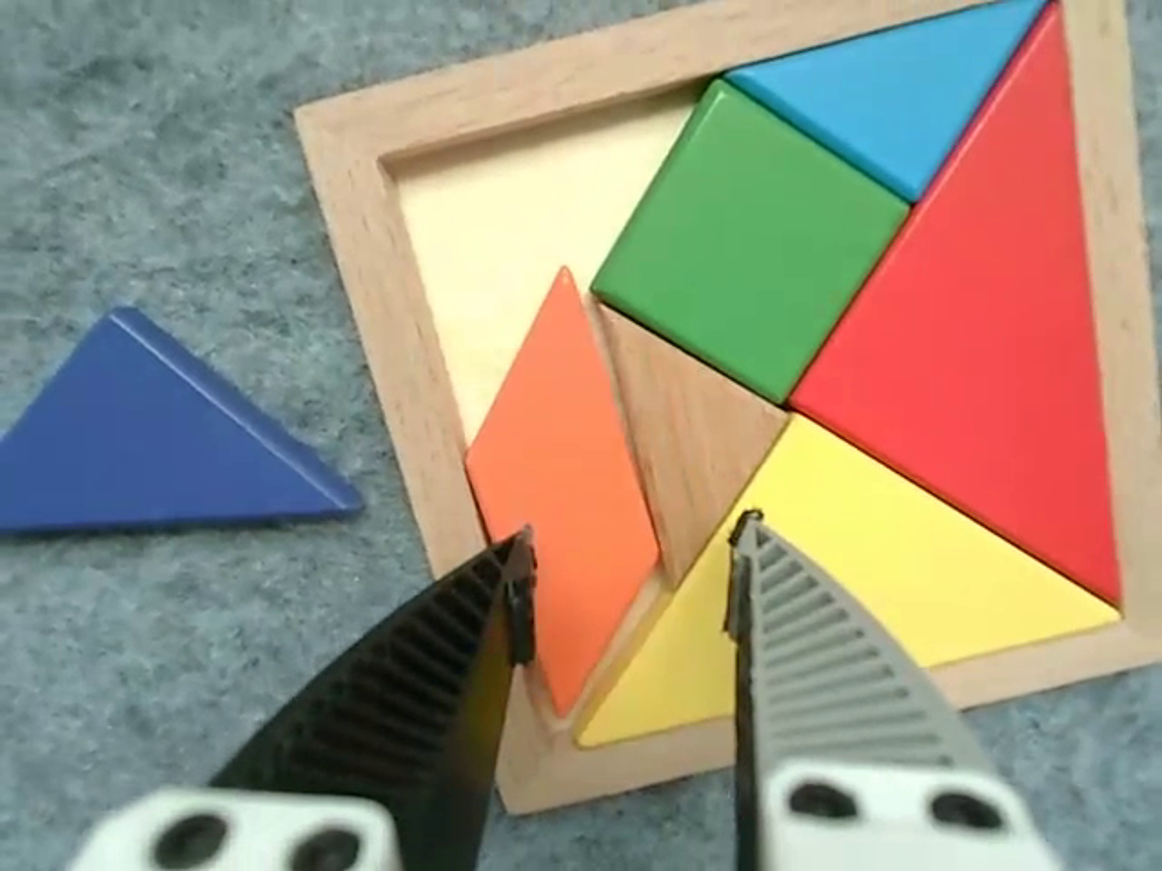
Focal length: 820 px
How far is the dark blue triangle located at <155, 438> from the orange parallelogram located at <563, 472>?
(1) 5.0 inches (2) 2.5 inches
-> (2) 2.5 inches
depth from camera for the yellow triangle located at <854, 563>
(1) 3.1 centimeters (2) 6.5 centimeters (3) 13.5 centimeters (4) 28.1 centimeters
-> (3) 13.5 centimeters
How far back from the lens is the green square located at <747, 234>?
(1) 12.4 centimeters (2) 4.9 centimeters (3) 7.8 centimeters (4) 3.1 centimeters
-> (1) 12.4 centimeters
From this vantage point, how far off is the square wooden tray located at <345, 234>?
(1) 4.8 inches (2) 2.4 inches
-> (1) 4.8 inches
